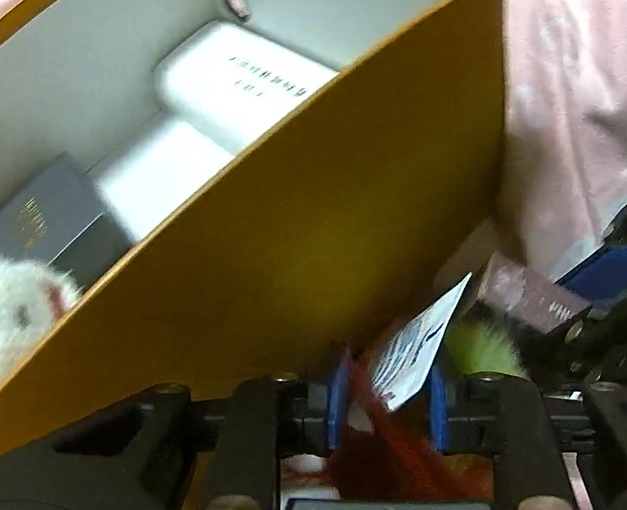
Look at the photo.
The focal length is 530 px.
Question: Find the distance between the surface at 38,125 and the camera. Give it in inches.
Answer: Depth: 11 in.

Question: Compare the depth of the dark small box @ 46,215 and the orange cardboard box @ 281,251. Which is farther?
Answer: The dark small box.

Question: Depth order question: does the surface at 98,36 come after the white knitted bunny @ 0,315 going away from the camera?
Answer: Yes.

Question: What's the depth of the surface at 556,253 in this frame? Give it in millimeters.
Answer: Estimated at 198 mm.

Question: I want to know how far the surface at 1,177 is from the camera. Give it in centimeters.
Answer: The camera is 27 cm from the surface at 1,177.

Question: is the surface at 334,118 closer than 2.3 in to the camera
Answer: No.

